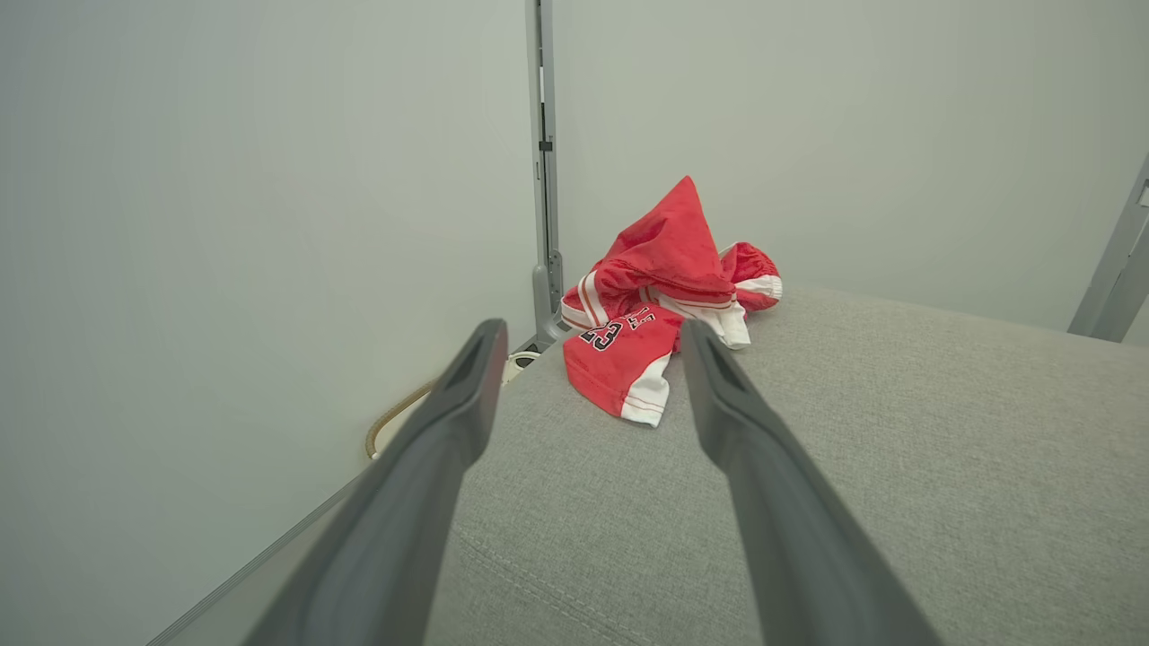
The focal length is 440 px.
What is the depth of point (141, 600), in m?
0.419
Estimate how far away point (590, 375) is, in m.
0.369
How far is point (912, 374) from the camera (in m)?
0.353
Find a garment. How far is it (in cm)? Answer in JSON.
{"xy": [664, 281], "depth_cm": 38.8}
